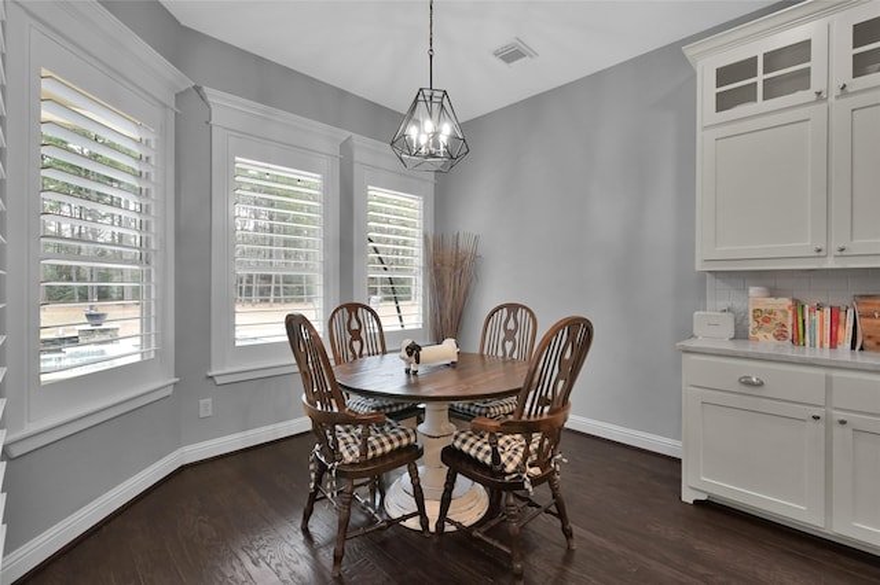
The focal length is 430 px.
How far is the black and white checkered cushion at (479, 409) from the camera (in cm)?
242.2
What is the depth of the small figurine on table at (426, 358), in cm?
225.2
